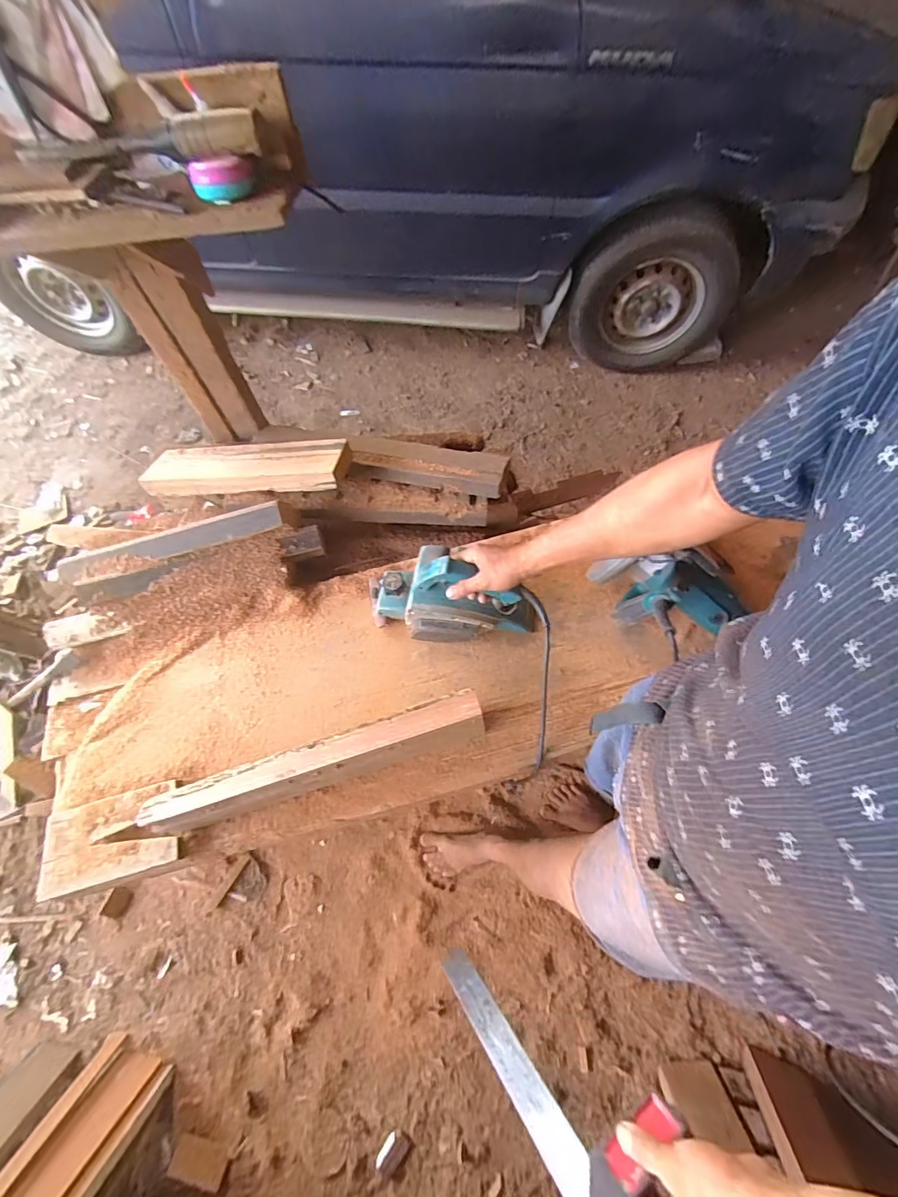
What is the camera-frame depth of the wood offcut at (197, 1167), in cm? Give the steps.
Opposite edges: (172, 1154), (226, 1171)
Actual size parallel to the image plane ~ 12.0 cm
Size in pixels = sqrt((226 - 172)**2 + (1171 - 1154)**2) = 57 px
Focal length ~ 460 px
Distance from the camera = focal length * actual size / size in pixels = 460 * 12.0 / 57 = 96.8 cm
